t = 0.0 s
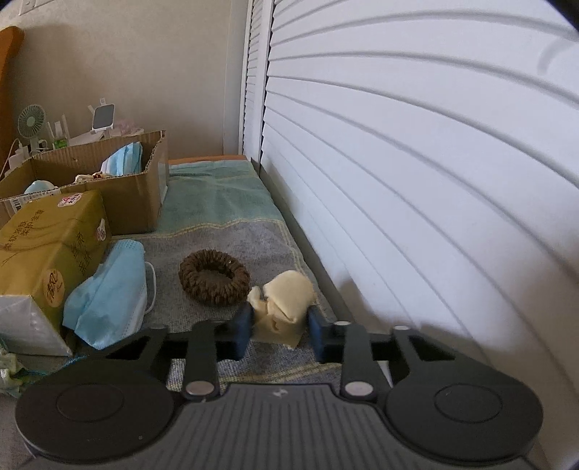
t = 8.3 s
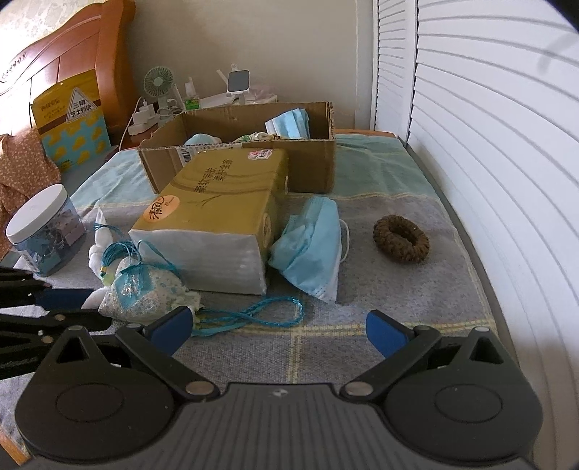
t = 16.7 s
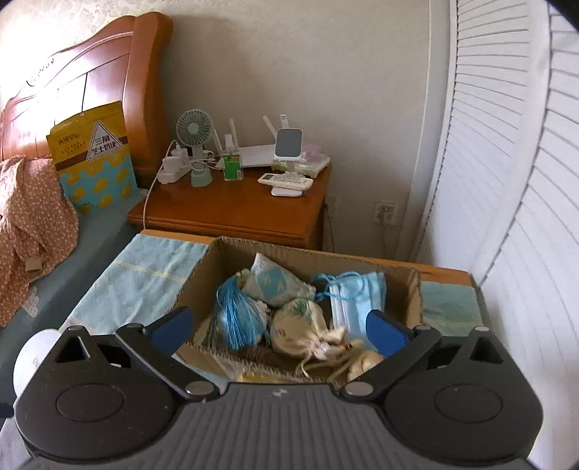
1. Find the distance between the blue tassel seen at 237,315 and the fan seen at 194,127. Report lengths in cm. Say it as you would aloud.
fifty-seven centimetres
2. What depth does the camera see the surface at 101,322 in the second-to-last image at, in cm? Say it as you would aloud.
sixteen centimetres
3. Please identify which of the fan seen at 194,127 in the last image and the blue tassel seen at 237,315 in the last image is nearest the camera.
the blue tassel
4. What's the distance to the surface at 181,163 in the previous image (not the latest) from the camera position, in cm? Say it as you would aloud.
twenty-seven centimetres
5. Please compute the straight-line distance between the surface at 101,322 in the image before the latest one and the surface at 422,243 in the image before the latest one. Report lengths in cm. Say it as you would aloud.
twenty-five centimetres
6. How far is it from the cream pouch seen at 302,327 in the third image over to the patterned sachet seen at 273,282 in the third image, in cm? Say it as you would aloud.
six centimetres
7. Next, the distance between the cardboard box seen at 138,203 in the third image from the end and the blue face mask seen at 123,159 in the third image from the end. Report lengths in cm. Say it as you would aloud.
nine centimetres
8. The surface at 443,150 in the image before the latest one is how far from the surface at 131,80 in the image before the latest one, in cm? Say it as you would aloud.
one hundred centimetres
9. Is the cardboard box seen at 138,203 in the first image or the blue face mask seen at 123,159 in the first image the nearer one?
the cardboard box
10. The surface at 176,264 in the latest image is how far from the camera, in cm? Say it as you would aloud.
thirty-eight centimetres
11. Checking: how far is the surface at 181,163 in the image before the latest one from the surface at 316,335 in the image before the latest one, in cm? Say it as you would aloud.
twenty-three centimetres
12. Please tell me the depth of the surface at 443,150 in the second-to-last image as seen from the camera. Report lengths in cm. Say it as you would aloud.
twenty-eight centimetres
